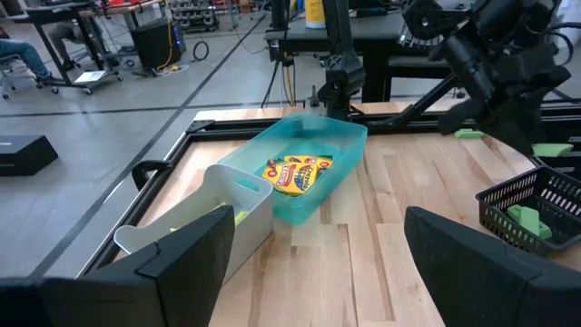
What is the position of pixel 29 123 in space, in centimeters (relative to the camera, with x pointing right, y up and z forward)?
(-270.0, 44.1, 297.7)

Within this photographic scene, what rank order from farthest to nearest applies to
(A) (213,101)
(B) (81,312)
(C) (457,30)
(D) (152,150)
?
(A) (213,101) > (D) (152,150) > (C) (457,30) > (B) (81,312)

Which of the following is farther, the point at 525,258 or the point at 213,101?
the point at 213,101

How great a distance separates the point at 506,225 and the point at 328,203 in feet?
0.868

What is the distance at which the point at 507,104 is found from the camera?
1.294 feet

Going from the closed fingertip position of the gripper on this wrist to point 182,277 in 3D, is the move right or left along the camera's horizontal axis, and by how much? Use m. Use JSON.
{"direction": "left", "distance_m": 0.036}

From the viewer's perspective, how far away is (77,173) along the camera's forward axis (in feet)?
7.042

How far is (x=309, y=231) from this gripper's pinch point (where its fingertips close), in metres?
0.372

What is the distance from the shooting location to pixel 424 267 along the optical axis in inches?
3.68

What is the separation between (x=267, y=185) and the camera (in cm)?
45.0

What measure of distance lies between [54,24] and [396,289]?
4922 millimetres

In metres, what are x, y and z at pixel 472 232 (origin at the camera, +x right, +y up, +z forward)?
(0.051, -0.019, 0.082)

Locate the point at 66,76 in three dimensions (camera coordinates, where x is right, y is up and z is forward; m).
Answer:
(-2.724, 1.075, 3.496)

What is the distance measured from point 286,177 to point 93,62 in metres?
4.577

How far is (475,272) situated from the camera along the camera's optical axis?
0.071 meters

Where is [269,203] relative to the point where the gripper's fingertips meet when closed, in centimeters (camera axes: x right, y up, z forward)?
(-4.6, -3.5, 32.7)

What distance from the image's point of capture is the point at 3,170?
7.146 feet

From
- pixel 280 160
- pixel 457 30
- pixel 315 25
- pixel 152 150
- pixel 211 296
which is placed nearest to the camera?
pixel 211 296

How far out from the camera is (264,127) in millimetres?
760

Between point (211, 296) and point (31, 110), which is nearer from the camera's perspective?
point (211, 296)

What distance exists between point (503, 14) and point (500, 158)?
1.018 ft

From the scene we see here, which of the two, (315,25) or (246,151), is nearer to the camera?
(246,151)

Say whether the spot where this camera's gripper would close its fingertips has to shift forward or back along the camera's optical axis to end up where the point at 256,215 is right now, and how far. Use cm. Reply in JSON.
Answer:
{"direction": "forward", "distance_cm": 30.5}

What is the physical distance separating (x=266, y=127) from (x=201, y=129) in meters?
0.166

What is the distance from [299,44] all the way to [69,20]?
4.074 meters

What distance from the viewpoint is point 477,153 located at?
60.7 cm

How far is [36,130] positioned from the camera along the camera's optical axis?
282.1 cm
